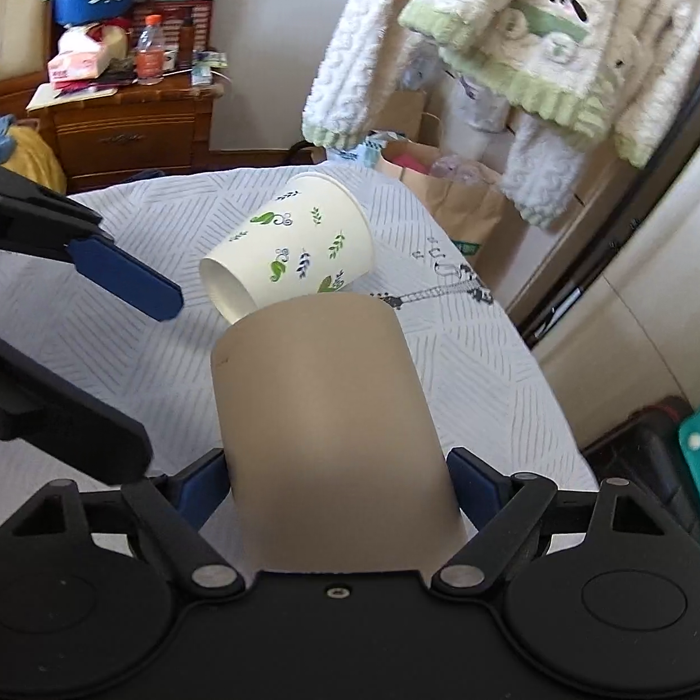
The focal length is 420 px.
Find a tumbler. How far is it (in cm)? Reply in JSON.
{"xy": [326, 419], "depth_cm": 11.0}
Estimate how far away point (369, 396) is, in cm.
11.5
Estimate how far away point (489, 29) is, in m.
0.395
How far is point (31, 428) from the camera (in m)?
0.071
